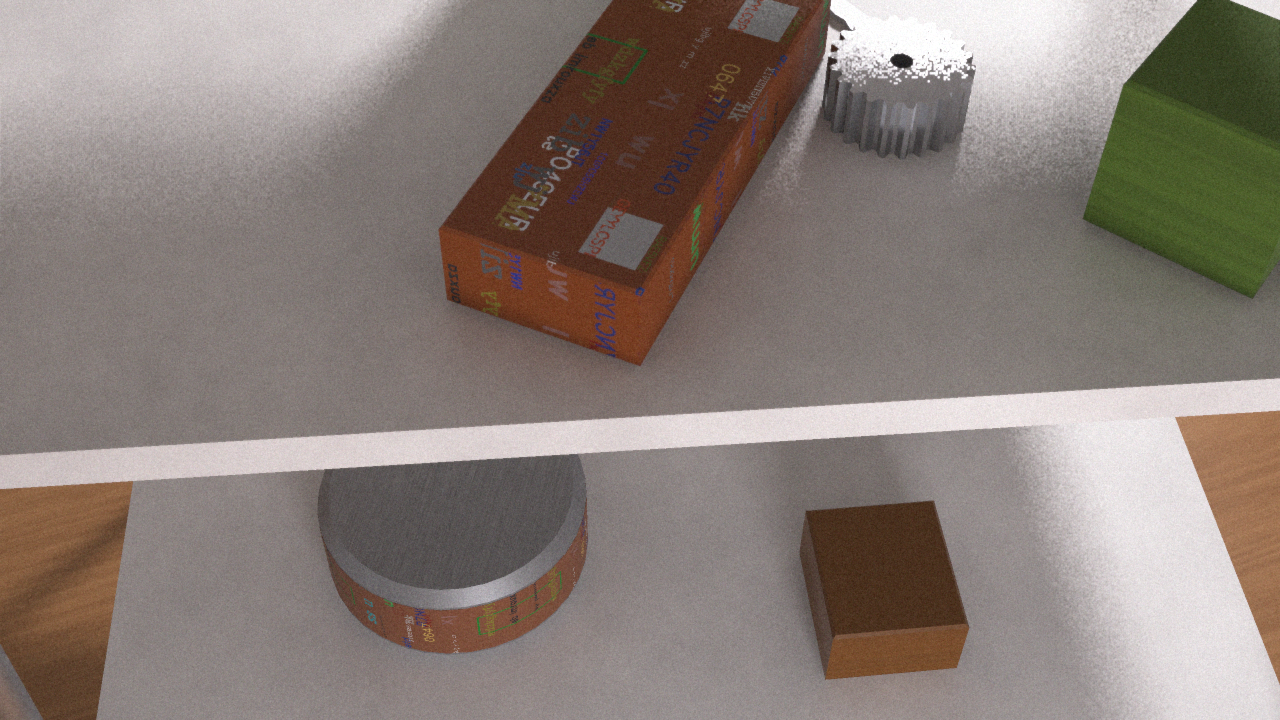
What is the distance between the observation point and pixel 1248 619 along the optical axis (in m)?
0.511

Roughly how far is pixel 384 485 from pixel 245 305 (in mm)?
150

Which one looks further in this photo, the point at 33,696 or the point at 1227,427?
the point at 1227,427

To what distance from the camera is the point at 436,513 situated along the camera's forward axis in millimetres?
493

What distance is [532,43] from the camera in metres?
0.423

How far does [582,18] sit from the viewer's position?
0.431 m

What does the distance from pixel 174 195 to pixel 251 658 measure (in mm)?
177

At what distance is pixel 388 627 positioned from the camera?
491 mm

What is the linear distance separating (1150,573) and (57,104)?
364 mm

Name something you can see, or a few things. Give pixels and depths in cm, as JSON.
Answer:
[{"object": "box", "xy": [630, 167], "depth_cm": 35.6}, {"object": "gear", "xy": [897, 87], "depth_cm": 38.7}]

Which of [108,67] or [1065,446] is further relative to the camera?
[1065,446]

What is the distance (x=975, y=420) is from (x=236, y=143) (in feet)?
0.633

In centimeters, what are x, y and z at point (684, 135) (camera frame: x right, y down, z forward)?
(1.0, -5.1, 36.3)

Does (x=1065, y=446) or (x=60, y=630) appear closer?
(x=1065, y=446)

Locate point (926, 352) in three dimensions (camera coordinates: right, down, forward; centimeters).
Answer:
(6.4, -0.2, 35.2)

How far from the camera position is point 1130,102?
0.350m

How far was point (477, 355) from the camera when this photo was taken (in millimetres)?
351

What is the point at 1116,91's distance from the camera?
0.412 meters
